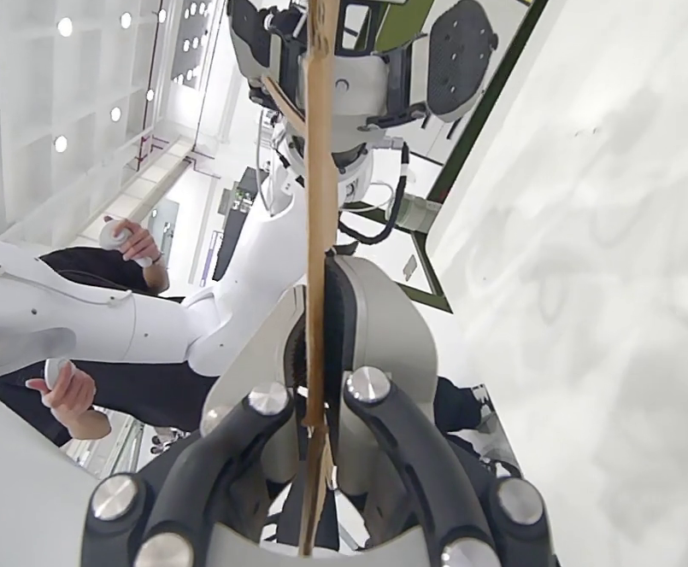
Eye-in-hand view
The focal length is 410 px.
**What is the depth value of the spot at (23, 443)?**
Estimated at 28cm.

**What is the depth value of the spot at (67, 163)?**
Estimated at 579cm.

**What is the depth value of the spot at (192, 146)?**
Estimated at 640cm.

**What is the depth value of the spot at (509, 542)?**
Estimated at 6cm.

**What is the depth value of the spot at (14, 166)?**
Estimated at 497cm.

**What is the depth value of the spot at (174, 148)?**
Estimated at 643cm.

